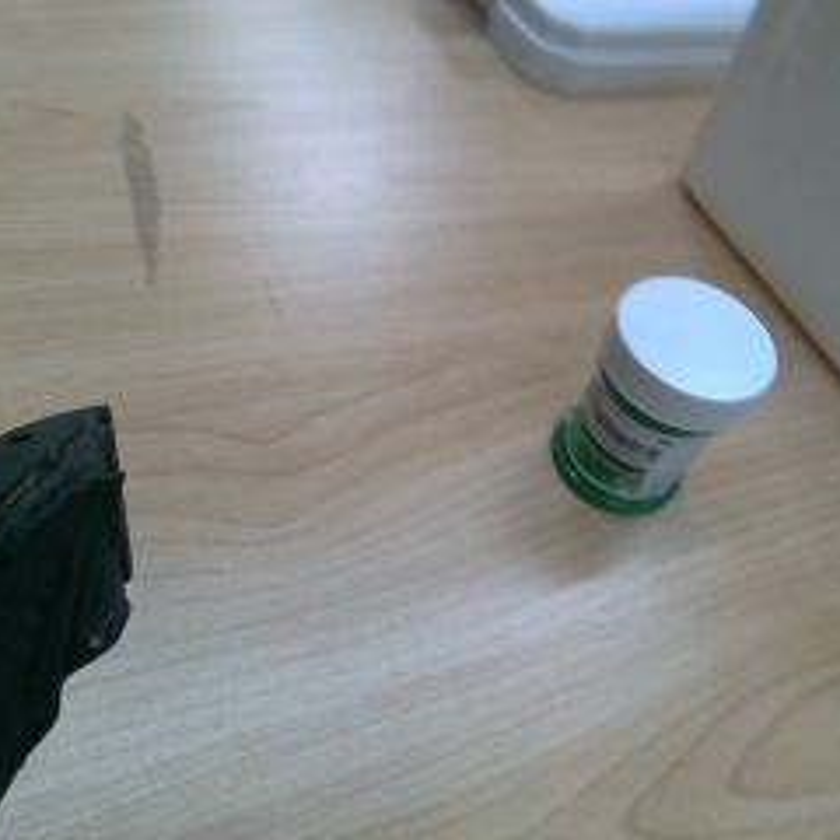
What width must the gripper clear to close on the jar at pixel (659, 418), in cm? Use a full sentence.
A grasp on the jar at pixel (659, 418) requires a jaw opening of about 3.2 cm.
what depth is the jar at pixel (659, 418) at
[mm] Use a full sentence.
The estimated depth of the jar at pixel (659, 418) from the camera is 178 mm.
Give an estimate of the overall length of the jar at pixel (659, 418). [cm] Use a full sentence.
The length of the jar at pixel (659, 418) is about 6.3 cm.
